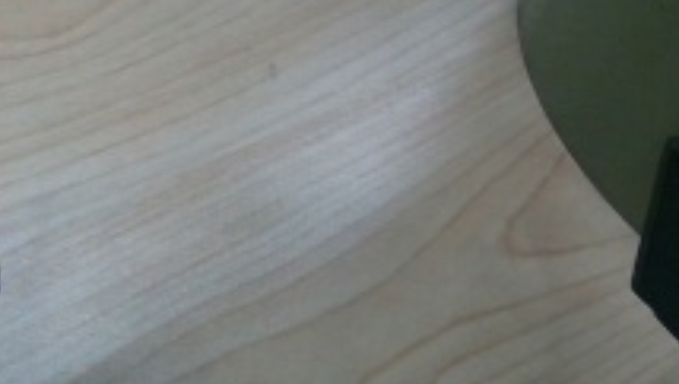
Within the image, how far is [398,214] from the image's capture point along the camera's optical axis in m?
0.140

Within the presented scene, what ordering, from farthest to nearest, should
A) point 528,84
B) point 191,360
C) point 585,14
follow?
1. point 528,84
2. point 585,14
3. point 191,360

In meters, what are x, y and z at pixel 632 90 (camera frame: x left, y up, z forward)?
(-0.053, 0.019, 0.132)

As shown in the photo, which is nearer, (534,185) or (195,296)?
(195,296)

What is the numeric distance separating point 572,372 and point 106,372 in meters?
0.080

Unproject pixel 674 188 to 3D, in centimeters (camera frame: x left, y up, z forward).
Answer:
(-4.0, 0.1, 8.9)

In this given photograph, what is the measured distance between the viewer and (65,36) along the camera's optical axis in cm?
14.9

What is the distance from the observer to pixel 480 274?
136mm

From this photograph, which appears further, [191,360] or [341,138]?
[341,138]

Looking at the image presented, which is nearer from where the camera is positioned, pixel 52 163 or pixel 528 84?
pixel 52 163

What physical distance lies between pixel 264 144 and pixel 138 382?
0.178 feet

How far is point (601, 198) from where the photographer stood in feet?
0.494

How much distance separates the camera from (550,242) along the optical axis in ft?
0.468

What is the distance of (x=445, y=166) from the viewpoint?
0.148m

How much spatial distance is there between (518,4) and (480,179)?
54 mm

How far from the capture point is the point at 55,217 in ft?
0.412

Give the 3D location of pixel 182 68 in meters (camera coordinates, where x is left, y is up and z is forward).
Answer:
(0.035, 0.028, 0.150)

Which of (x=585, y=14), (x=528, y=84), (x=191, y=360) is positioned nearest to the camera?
(x=191, y=360)

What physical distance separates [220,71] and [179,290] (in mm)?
53

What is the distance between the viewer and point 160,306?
121 mm

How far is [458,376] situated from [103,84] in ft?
0.302

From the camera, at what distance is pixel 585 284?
0.139 meters

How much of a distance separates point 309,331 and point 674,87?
7.5cm
